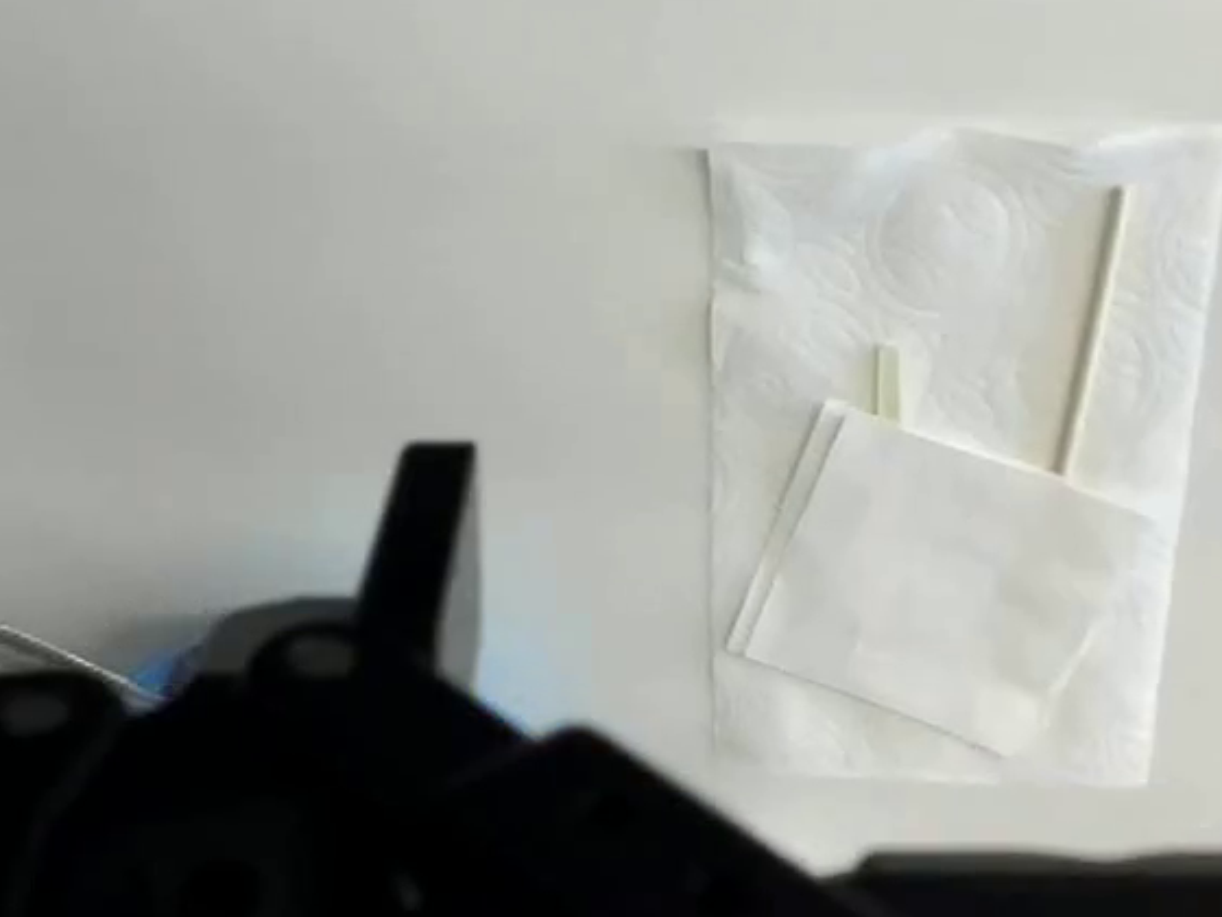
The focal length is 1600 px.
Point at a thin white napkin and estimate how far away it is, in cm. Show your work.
Position in the image: (954, 566)
Edges: (779, 520), (1090, 638)
Apparent size = sqrt((1090 - 779)^2 + (638 - 520)^2) = 333 px
Real size ≈ 12.8 cm
Depth = focal length * real size / apparent size = 1600 * 12.8 / 333 = 61.5 cm
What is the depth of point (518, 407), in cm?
62.9
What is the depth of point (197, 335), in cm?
63.9
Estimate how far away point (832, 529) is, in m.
0.621
